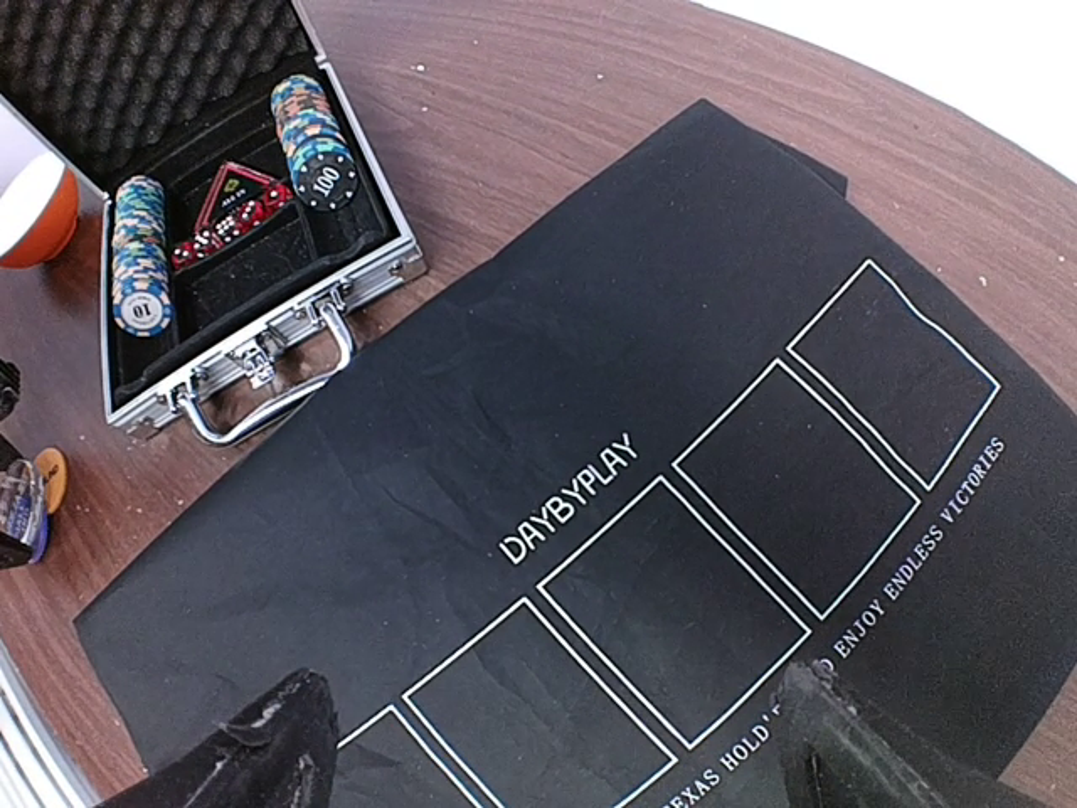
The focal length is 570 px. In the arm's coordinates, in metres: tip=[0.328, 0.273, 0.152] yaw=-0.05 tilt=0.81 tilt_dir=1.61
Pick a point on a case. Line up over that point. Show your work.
Case: pixel (155, 88)
Going straight down, the gripper lands at: (589, 661)
Offset right in the picture ≈ -0.279 m
Offset up in the picture ≈ 0.337 m
Picture right, in the arm's axes = (cos(yaw), sin(yaw)) = (cos(-0.05), sin(-0.05)) = (0.999, -0.050)
Picture up, in the arm's axes = (-sin(yaw), cos(yaw)) = (0.050, 0.999)
Move = offset right × picture right + offset up × picture up = -0.279 × (0.999, -0.050) + 0.337 × (0.050, 0.999) = (-0.262, 0.351) m
Target = tip + move = (0.328, 0.273) + (-0.262, 0.351) = (0.066, 0.624) m
Length of the move = √((-0.262)² + 0.351²) = 0.438 m
Already lined up (within 0.02 m)? 0.438 ≥ 0.02, so no
